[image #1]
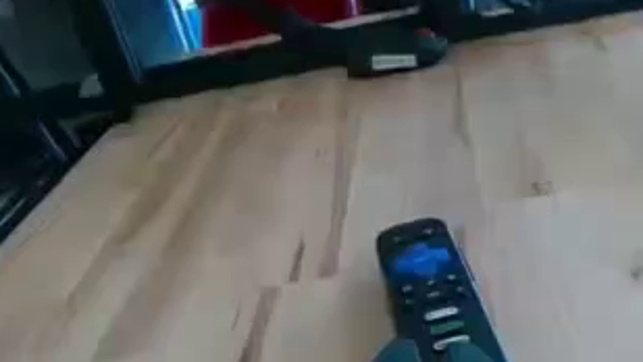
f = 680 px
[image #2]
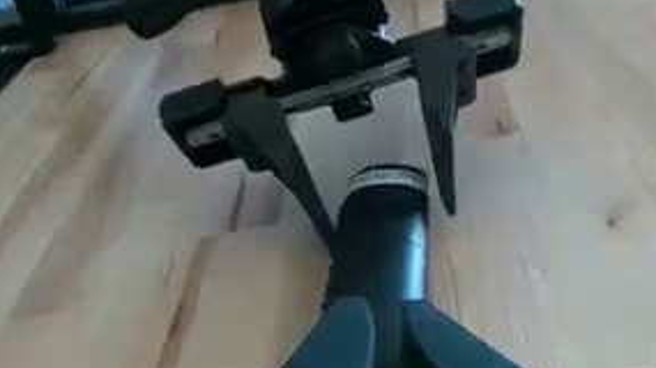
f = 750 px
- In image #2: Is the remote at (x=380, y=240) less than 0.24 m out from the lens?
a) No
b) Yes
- a)
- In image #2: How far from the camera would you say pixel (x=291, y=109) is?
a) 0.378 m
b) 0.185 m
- a)
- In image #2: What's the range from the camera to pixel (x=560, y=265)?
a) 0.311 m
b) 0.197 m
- a)
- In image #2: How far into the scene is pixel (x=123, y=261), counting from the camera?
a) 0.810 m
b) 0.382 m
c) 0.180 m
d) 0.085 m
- b)
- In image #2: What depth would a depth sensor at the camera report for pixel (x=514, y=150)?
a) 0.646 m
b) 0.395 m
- b)
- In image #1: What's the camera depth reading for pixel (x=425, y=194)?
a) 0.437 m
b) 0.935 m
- a)
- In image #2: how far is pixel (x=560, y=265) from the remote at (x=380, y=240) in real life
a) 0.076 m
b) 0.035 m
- a)
